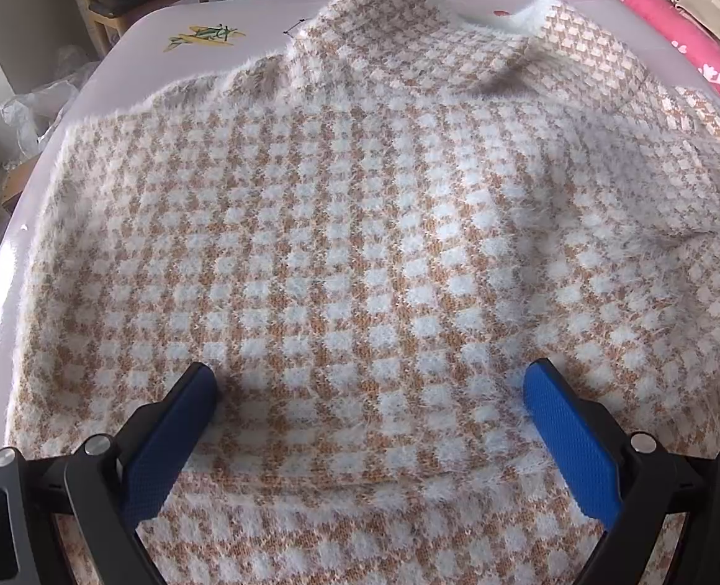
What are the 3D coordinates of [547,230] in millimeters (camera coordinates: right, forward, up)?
(69, 128, 22)

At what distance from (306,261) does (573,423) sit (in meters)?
0.100

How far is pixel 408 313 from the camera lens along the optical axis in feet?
0.407

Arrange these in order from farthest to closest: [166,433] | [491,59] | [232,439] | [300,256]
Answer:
[491,59] > [300,256] > [232,439] > [166,433]

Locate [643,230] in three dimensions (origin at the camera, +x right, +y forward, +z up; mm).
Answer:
(123, 130, 24)

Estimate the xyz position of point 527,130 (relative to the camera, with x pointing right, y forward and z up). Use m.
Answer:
(0.075, 0.147, 0.071)

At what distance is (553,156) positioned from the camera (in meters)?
0.140

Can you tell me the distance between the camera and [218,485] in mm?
98

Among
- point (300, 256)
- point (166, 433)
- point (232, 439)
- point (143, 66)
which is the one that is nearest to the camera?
point (166, 433)

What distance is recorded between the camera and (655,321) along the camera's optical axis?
0.108m

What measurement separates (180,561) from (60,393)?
2.72 inches

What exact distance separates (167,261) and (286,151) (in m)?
0.070

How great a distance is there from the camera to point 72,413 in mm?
100

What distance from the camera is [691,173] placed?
147mm

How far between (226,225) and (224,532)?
109 millimetres

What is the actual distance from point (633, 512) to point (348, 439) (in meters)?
0.079

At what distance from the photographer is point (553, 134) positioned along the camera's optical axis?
14.5cm

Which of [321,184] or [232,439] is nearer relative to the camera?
[232,439]

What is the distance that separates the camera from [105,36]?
73.9cm

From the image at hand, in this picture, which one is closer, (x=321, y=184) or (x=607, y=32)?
(x=321, y=184)

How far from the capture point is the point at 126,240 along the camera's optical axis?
134mm

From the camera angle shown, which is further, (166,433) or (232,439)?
(232,439)

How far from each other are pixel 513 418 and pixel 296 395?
6.7 centimetres
